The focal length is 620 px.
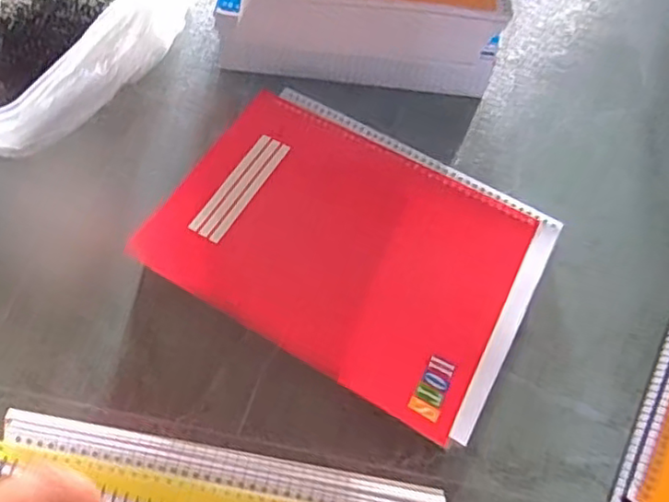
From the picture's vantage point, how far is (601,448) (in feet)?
1.463

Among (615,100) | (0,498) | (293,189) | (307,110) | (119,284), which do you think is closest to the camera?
(0,498)

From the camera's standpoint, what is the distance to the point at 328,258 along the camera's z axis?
45.4 centimetres

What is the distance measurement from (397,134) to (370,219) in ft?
0.408

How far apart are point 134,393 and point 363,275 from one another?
0.176 meters

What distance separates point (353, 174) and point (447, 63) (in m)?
0.129

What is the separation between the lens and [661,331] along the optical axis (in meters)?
0.499

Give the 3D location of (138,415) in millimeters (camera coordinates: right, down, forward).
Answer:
(-130, 108, 397)

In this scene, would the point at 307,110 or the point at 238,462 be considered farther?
the point at 307,110

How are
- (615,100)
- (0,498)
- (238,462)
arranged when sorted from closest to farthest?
(0,498) < (238,462) < (615,100)

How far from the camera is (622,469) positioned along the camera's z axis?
0.437 m

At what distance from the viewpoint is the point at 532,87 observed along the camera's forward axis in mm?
625

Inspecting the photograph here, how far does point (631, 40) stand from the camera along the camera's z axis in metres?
0.686

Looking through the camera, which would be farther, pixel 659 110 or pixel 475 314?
pixel 659 110

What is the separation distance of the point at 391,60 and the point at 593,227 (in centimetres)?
21.3

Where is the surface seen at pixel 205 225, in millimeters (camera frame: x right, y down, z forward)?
(-98, -20, 453)

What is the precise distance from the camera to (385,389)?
41.0cm

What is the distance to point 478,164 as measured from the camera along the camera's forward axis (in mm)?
566

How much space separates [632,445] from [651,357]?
0.071 m

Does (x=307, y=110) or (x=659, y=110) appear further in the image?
(x=659, y=110)

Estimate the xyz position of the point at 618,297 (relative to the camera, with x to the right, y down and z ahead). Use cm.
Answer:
(20.6, 3.2, 50.9)

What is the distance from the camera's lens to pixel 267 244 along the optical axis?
456 millimetres

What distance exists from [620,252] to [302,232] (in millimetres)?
255
